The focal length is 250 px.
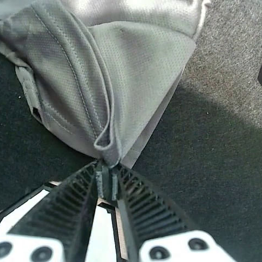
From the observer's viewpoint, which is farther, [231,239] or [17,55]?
[231,239]

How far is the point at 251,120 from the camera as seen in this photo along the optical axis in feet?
0.733

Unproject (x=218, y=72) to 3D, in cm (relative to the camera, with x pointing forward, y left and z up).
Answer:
(20.8, -7.2, 4.8)

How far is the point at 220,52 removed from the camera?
20.3cm

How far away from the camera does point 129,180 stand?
0.384 feet

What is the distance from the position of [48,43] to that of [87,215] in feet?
0.368

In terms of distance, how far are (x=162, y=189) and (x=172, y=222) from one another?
144mm

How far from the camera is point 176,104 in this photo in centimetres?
21.2

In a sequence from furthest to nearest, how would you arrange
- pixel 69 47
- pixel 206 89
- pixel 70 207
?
pixel 206 89
pixel 69 47
pixel 70 207

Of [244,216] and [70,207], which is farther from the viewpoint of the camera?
[244,216]

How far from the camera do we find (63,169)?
0.218 metres

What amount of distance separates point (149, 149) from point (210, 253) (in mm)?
147

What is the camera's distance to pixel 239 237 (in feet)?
0.845

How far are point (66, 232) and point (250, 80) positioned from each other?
0.193 meters

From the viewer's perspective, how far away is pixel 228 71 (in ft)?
0.684

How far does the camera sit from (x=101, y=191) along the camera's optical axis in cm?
12.5

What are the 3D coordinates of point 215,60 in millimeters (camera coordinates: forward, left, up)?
(205, -68, 57)

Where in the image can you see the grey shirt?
(109,71)
